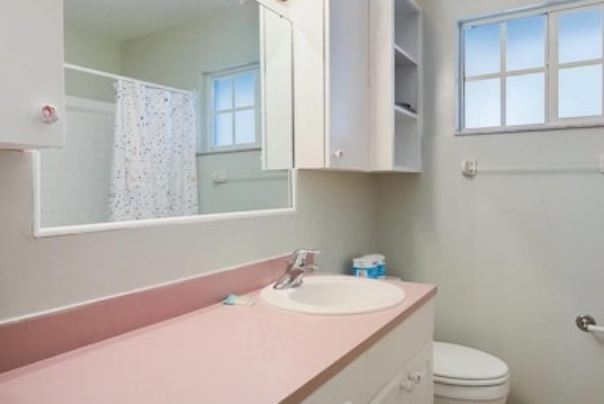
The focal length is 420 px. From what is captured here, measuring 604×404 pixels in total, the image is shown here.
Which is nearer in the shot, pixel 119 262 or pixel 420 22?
pixel 119 262

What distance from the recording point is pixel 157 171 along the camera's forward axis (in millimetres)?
1245

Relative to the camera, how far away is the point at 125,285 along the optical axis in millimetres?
1097

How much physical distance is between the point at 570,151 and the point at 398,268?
3.45ft

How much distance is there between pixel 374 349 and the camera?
109 centimetres

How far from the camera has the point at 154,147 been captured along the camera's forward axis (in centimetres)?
124

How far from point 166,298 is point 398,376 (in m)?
0.71

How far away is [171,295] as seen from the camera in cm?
119

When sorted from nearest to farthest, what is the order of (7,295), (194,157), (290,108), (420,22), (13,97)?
(13,97) < (7,295) < (194,157) < (290,108) < (420,22)

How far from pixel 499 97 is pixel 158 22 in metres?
1.73

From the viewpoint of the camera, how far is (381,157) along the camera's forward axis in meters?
1.94

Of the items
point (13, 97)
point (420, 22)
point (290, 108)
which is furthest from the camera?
point (420, 22)

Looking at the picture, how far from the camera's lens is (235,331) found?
108 cm

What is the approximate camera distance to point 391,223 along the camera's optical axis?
93.9 inches

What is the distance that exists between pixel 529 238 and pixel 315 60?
4.43 ft

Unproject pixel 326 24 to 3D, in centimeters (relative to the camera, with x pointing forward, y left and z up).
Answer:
(160, -10, 69)

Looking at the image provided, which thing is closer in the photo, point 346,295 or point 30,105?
point 30,105

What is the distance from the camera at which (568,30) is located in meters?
1.97

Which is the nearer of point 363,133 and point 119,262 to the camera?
point 119,262

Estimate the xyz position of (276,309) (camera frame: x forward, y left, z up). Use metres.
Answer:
(1.26, 0.07, -0.32)

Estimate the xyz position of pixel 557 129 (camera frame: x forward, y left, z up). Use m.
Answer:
(1.93, -1.22, 0.35)

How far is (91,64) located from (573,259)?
82.5 inches

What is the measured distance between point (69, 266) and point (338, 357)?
64 centimetres
